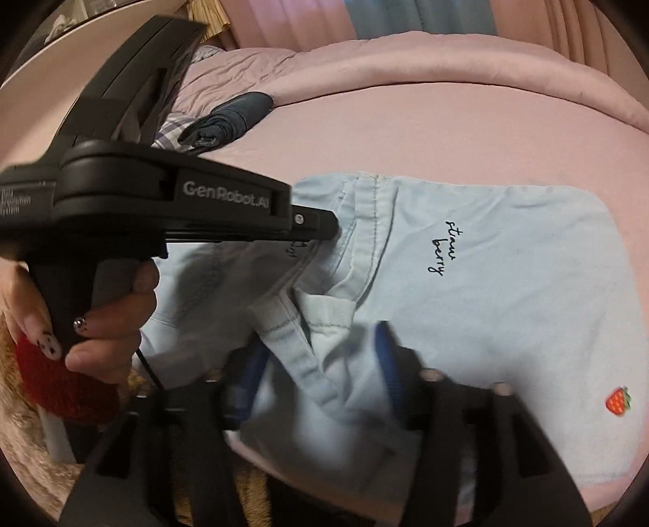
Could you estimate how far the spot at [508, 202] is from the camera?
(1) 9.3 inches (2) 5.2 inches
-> (2)
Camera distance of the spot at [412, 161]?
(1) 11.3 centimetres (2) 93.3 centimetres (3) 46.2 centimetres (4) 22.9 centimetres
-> (4)
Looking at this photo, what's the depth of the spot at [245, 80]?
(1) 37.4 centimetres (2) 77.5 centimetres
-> (2)
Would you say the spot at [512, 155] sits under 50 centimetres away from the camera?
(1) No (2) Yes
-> (2)
